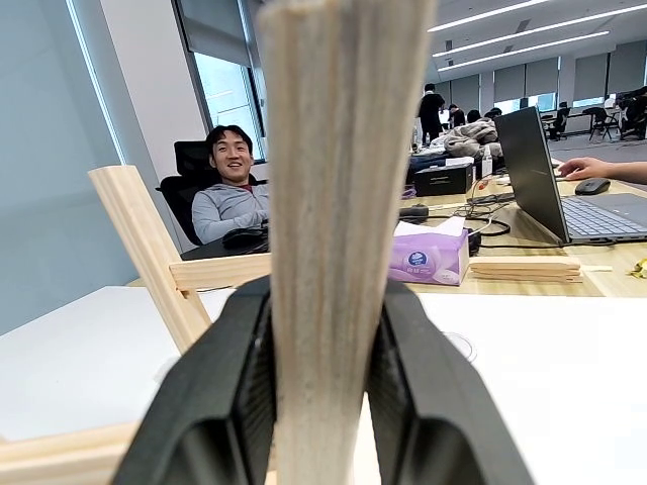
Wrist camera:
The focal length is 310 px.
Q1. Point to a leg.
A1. x=333, y=182

